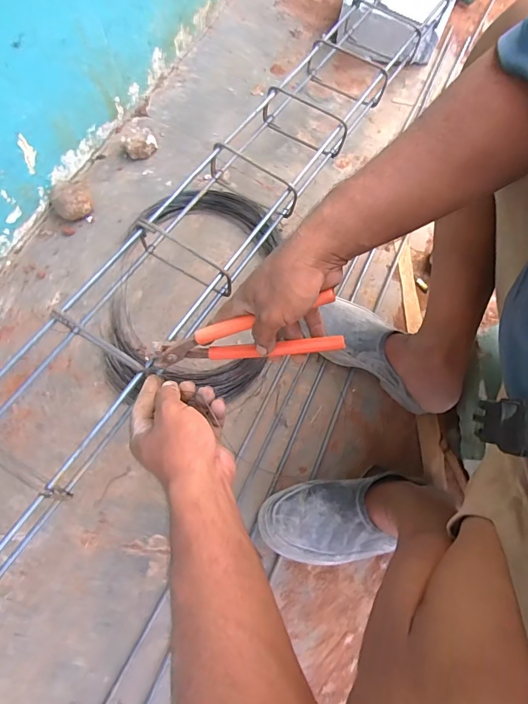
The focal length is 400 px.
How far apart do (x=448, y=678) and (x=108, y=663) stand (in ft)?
1.795

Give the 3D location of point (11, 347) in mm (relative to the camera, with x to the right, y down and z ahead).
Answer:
(-440, -8, 705)

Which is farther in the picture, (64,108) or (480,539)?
(64,108)

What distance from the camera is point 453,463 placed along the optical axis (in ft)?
2.126

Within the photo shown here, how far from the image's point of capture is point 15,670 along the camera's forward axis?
562 mm

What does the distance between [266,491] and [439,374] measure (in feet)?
1.056

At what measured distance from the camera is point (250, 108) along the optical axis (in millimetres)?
864

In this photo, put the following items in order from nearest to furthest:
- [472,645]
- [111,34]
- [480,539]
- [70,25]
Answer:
[472,645]
[480,539]
[70,25]
[111,34]

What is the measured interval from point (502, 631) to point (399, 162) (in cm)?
31.8

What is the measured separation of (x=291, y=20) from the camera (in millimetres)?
961

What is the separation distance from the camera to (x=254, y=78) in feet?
2.984

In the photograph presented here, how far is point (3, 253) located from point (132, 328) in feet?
0.917

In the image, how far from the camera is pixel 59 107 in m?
0.697

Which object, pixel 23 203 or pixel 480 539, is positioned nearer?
pixel 480 539

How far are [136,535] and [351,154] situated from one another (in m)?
0.826

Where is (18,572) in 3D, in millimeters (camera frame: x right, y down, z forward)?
(-360, 324, 599)

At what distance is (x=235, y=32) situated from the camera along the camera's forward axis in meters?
0.939

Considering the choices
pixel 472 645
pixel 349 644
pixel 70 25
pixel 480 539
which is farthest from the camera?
pixel 70 25

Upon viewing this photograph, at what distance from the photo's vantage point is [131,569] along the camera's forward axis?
60.1 cm

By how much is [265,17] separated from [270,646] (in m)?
1.221

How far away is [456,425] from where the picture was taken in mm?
659

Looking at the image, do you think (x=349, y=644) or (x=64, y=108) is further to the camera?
(x=64, y=108)

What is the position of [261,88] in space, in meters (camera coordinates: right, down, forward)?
(-0.006, -0.595, 0.895)
